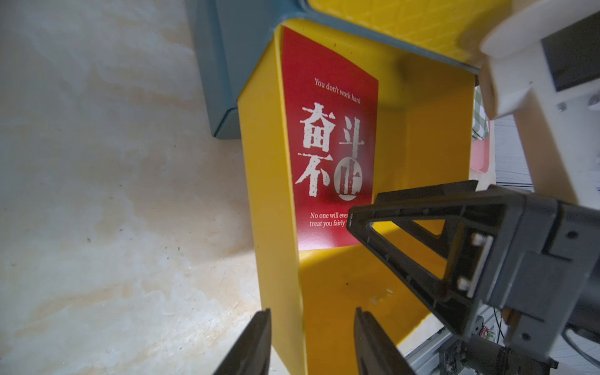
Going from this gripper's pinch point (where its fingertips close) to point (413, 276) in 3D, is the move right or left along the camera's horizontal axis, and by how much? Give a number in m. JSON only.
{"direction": "right", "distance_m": 0.057}

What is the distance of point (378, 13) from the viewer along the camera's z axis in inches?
2.89

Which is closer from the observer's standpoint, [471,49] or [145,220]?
[471,49]

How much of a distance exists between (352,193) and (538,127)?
0.328ft

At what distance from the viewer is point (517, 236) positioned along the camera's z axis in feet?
0.26

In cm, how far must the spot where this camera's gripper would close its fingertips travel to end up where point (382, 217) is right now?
6.5

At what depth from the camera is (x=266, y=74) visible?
0.273ft

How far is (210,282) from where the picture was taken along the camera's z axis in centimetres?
18.7

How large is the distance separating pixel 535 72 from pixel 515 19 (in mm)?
27

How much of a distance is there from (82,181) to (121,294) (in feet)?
0.26

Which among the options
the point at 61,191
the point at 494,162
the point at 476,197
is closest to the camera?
the point at 476,197

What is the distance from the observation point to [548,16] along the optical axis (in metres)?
0.08

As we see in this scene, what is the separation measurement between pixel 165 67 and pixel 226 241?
0.478 ft

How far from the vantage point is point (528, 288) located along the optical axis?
7.8 cm

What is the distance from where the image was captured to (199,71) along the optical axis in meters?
0.18

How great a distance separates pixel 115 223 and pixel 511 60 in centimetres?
25.2

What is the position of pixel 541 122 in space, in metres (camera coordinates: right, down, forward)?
(0.107, -0.032, 0.095)

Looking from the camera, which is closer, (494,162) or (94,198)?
(94,198)

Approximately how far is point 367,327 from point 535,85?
12.5 centimetres

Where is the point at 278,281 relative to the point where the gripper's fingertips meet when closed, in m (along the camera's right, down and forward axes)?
(-0.014, -0.010, 0.012)

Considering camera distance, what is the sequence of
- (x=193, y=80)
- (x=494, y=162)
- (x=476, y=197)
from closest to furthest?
(x=476, y=197)
(x=193, y=80)
(x=494, y=162)

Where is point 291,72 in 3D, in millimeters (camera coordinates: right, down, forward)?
(-8, -66, 120)

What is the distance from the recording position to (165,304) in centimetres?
16.8

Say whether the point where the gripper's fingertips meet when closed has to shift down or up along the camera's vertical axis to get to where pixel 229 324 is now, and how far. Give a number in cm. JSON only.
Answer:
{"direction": "down", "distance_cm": 6.1}

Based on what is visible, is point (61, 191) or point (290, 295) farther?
point (61, 191)

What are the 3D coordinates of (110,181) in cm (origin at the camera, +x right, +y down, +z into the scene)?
(-14.1, -1.1, 15.1)

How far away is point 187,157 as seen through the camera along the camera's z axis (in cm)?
17.8
